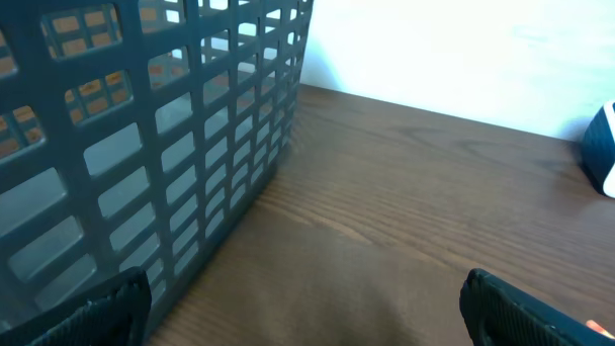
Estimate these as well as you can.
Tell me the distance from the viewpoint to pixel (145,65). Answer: 130 mm.
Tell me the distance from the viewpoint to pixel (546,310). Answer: 69 mm.
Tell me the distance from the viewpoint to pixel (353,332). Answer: 251 mm.
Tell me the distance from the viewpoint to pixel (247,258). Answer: 299 mm.
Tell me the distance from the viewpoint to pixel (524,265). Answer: 319 mm.
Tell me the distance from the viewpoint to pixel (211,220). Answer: 254 mm.
